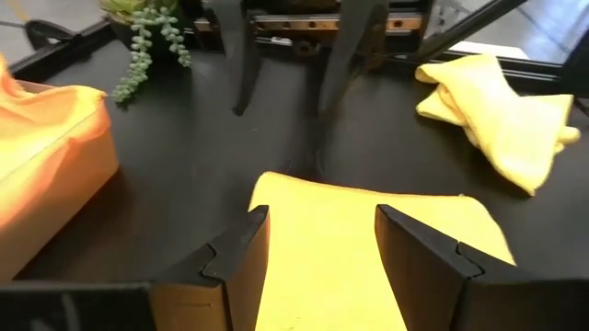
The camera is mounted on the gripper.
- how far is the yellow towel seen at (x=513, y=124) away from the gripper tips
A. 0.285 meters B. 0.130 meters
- A
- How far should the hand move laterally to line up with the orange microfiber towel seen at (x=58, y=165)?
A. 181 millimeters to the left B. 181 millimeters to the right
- A
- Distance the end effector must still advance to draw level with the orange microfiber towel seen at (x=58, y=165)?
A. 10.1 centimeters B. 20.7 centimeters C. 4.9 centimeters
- A
